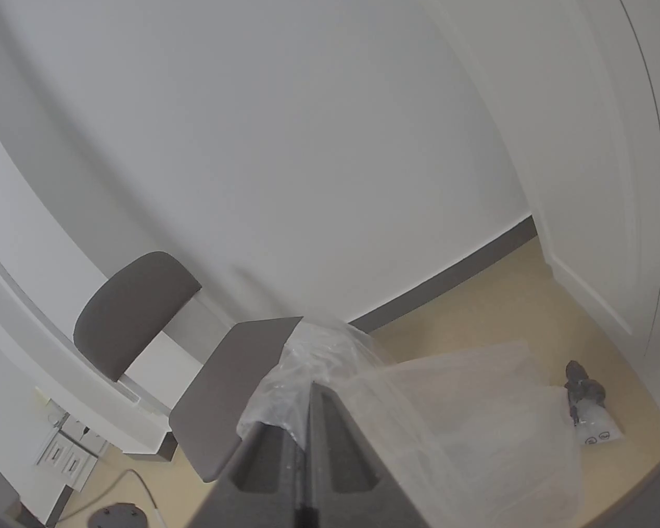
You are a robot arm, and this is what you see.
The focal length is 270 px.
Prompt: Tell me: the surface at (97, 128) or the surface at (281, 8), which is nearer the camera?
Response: The surface at (281, 8)

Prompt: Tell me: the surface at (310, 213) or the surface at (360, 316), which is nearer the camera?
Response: The surface at (310, 213)

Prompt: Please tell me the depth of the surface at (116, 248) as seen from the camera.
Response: About 717 millimetres

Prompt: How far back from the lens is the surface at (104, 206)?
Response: About 731 millimetres

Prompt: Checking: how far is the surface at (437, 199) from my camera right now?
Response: About 799 millimetres

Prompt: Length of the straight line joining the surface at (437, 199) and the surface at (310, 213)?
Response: About 399 millimetres

